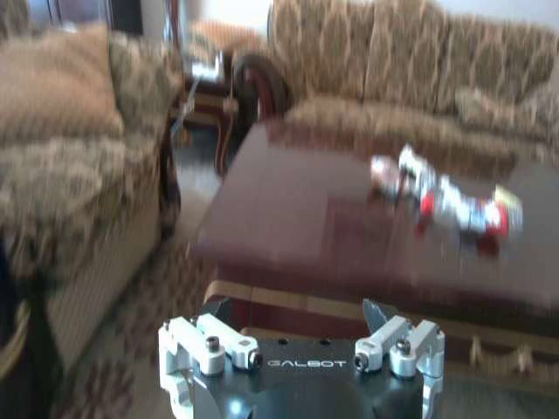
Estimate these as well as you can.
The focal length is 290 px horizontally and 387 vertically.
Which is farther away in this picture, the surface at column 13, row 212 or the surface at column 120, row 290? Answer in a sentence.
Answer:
The surface at column 120, row 290 is the more distant one.
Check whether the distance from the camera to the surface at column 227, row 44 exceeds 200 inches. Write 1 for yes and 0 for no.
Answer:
0
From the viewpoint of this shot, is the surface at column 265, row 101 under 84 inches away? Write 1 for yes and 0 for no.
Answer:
1
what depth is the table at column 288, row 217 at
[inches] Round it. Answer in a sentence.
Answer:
The camera is 24 inches from the table at column 288, row 217.
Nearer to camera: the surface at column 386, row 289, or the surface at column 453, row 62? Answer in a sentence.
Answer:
The surface at column 386, row 289 is the nearer one.
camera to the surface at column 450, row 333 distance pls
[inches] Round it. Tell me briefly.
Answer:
Roughly 21 inches from the viewpoint.
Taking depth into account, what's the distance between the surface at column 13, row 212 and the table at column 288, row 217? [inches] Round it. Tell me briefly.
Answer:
Approximately 24 inches.
